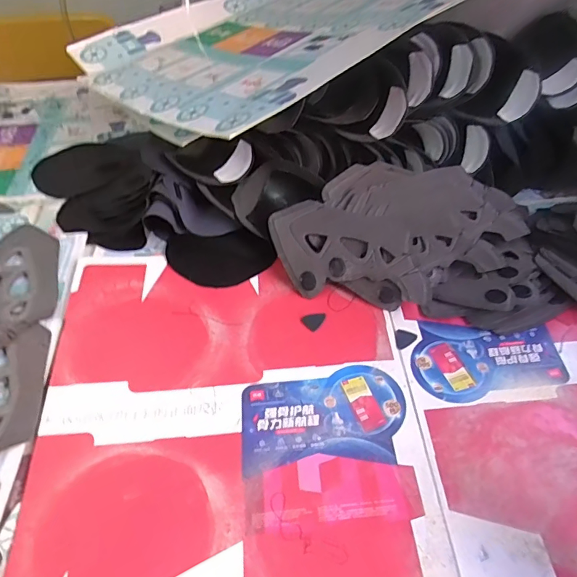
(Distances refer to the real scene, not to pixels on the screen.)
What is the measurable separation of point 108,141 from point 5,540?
0.67 m

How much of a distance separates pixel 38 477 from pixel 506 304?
53.0 cm

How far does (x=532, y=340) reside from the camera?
53.8 centimetres

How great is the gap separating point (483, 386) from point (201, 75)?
0.55 metres

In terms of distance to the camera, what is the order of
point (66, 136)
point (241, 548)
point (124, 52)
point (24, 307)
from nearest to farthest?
point (241, 548) < point (24, 307) < point (124, 52) < point (66, 136)

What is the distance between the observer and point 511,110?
0.65 metres

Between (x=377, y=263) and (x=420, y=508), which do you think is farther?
(x=377, y=263)

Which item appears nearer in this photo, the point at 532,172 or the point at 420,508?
the point at 420,508

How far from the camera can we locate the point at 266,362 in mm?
526

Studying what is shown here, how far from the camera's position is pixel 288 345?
543 mm

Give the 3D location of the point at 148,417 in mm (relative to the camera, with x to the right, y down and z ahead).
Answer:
(-147, 137, 484)

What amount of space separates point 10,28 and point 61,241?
111.0cm

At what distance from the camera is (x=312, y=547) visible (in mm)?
393

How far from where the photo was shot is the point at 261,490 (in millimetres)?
428

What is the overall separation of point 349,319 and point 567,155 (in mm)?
450

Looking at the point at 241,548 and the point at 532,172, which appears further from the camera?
the point at 532,172

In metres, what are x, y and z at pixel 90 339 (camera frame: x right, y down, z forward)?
(-0.232, 0.061, 0.549)

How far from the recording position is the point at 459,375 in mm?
508

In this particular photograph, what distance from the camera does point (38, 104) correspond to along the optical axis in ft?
3.20

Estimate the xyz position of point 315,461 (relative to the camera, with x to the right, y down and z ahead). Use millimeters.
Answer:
(28, 173, 445)

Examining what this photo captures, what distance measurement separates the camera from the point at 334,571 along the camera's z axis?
1.244ft

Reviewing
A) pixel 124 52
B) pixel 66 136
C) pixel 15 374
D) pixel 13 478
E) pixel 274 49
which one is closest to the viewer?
pixel 13 478

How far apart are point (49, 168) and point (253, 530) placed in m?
0.69
